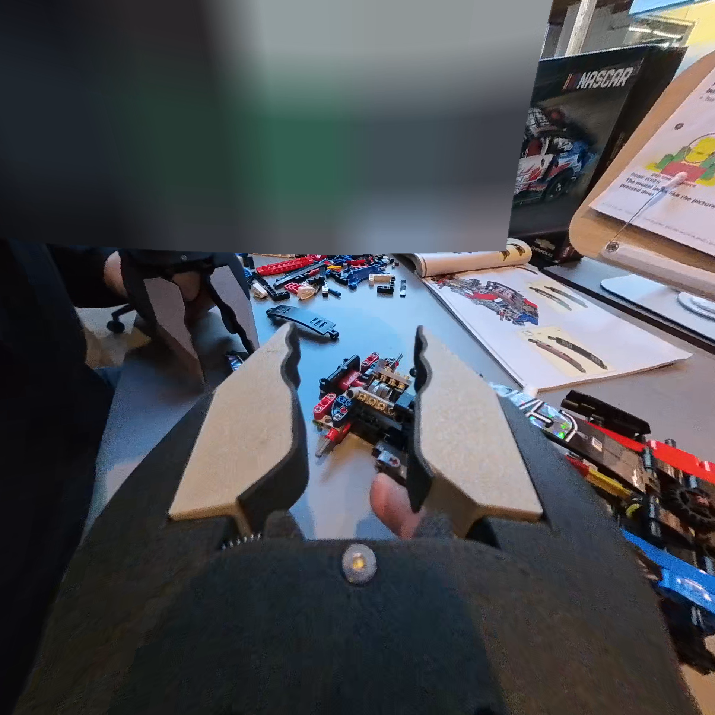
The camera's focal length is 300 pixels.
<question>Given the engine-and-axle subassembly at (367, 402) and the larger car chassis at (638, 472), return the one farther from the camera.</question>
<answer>I'd go with the engine-and-axle subassembly.</answer>
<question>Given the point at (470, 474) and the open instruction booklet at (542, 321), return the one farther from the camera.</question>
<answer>I'd go with the open instruction booklet at (542, 321).</answer>
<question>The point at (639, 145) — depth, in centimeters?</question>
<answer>Its depth is about 36.4 cm.</answer>
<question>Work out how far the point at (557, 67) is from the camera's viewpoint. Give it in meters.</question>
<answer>About 0.445 m.</answer>
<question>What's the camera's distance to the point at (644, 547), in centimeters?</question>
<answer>Close to 13.3 cm.</answer>
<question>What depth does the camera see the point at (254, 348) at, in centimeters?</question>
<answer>It's roughly 29.2 cm from the lens.</answer>
